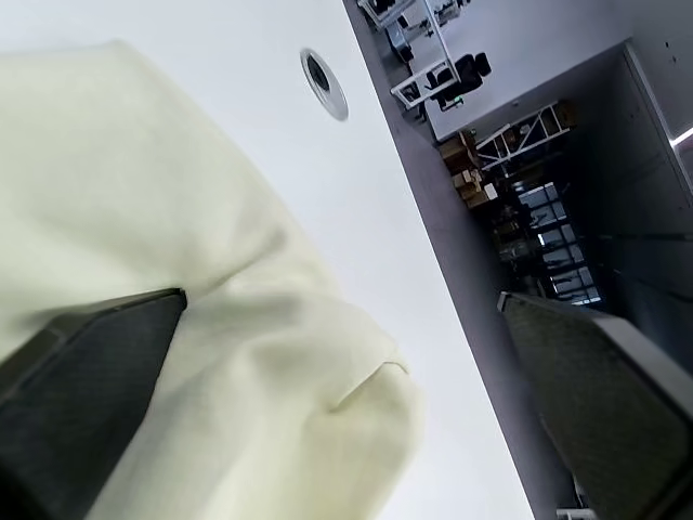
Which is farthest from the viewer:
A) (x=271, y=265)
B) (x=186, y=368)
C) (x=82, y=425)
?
(x=271, y=265)

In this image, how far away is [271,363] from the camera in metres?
0.096

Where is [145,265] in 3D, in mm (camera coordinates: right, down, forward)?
(-56, -3, 92)

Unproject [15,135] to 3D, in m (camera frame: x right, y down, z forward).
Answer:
(-0.075, -0.032, 0.073)

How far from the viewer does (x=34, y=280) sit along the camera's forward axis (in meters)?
0.069

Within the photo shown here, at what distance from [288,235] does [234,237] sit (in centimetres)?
2.8

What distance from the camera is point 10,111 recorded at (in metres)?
0.073

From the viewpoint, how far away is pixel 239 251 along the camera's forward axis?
0.372ft

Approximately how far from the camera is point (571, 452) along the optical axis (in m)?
0.066

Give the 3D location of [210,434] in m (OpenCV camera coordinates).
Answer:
(-0.031, 0.037, 0.077)

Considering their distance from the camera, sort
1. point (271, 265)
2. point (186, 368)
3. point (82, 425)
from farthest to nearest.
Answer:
1. point (271, 265)
2. point (186, 368)
3. point (82, 425)

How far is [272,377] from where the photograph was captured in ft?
0.313

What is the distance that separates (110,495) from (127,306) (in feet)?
0.124

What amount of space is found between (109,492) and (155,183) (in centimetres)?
7.8

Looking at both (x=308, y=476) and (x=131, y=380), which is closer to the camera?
(x=131, y=380)

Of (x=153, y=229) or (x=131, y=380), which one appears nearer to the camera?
(x=131, y=380)

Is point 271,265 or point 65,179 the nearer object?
point 65,179

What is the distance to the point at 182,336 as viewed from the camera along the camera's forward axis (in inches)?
3.51

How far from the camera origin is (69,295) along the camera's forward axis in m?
0.073

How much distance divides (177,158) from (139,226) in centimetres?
2.7

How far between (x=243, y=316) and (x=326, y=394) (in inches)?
1.54

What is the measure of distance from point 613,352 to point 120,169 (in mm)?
121

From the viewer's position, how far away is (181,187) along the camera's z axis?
103 millimetres
